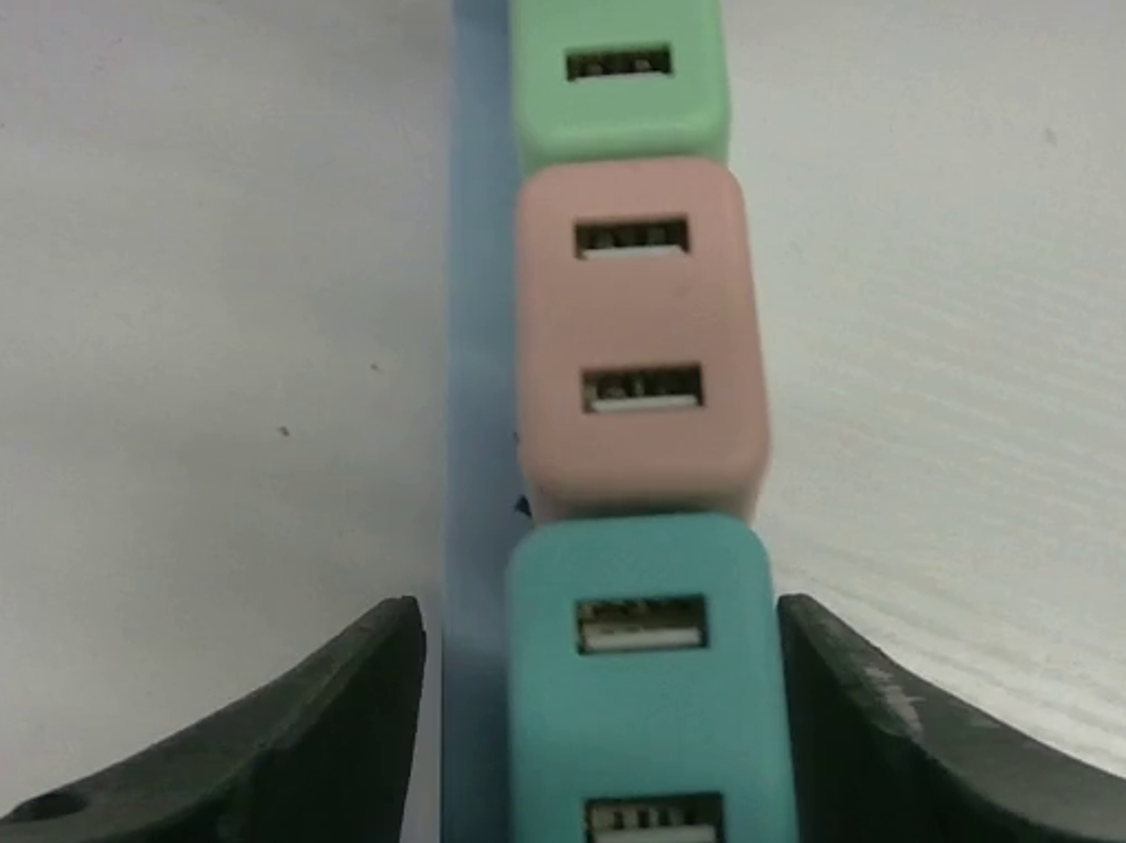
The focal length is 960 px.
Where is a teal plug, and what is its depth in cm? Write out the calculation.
Pixel: (652, 727)
Opposite edges: (510, 745), (786, 732)
Apparent span = √((786 - 510)² + (745 - 732)²) = 276 px
Real span ≈ 2.6 cm
Depth = focal length × real span / apparent span = 960 × 2.6 / 276 = 9.0 cm
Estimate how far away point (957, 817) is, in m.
0.072
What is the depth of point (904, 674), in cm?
10.9
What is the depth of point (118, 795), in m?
0.076
